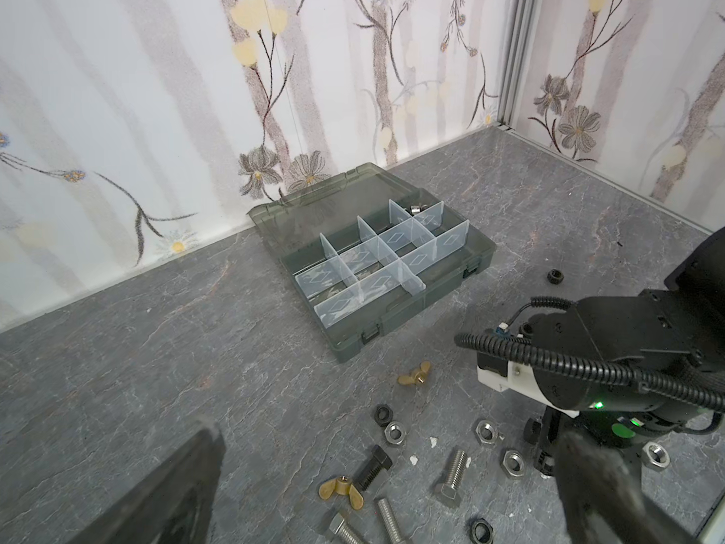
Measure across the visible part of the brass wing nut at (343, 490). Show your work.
Actual size ≈ 4.5 cm
Edges: (322, 484), (362, 496)
Size in pixels = √((362 − 322)² + (496 − 484)²) = 42 px
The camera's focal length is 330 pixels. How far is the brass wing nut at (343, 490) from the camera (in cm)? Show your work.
Depth = focal length × actual size ÷ size in pixels = 330 × 4.5 ÷ 42 = 35.4 cm
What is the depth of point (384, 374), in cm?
44.8
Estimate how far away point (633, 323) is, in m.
0.193
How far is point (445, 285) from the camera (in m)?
0.507
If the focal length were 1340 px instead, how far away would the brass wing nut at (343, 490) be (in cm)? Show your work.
Depth = focal length × actual size ÷ size in pixels = 1340 × 4.5 ÷ 42 = 143.6 cm
